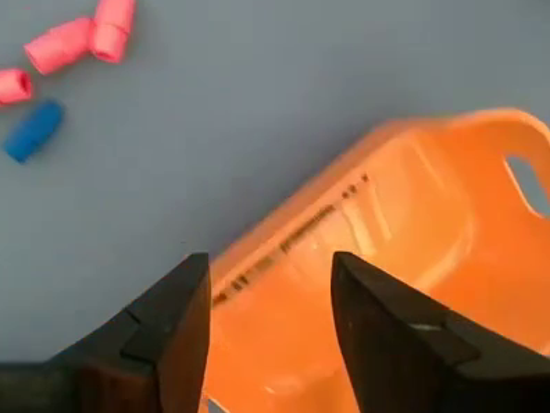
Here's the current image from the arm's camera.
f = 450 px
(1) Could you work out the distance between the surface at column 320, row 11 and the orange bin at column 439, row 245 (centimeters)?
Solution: 12.1 centimeters
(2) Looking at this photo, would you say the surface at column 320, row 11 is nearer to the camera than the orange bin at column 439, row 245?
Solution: yes
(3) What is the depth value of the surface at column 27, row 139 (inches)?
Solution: 5.9 inches
